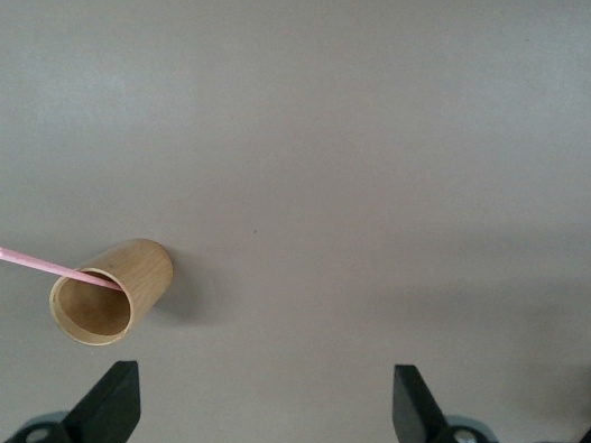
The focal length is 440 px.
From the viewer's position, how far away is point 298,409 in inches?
22.57

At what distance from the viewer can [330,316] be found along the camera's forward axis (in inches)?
21.51

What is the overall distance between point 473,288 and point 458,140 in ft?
0.600

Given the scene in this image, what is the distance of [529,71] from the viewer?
0.483 m

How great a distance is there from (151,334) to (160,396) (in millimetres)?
88

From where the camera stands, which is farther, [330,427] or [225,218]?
[330,427]

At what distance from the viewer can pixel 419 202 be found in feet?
1.691

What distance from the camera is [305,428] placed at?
1.898ft

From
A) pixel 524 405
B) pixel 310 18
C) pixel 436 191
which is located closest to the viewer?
pixel 310 18

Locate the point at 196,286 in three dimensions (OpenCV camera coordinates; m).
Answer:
(-0.123, 0.081, 0.545)

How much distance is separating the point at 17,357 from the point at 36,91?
34.4cm

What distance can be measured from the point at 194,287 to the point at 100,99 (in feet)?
0.823

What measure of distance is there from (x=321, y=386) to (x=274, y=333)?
9.5cm

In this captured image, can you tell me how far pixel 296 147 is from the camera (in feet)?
1.665

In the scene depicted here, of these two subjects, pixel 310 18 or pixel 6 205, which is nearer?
pixel 310 18

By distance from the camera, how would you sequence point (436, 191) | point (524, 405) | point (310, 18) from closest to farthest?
point (310, 18)
point (436, 191)
point (524, 405)

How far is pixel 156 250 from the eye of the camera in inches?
20.53

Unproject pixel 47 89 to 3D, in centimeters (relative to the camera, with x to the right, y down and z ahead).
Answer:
(-29.0, -15.5, 50.4)

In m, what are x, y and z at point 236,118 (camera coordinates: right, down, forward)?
(-0.069, -0.120, 0.503)

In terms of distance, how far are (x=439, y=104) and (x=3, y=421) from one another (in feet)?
2.291

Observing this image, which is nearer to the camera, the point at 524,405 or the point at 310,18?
the point at 310,18

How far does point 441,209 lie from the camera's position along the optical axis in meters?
0.516

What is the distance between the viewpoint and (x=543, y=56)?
18.89 inches
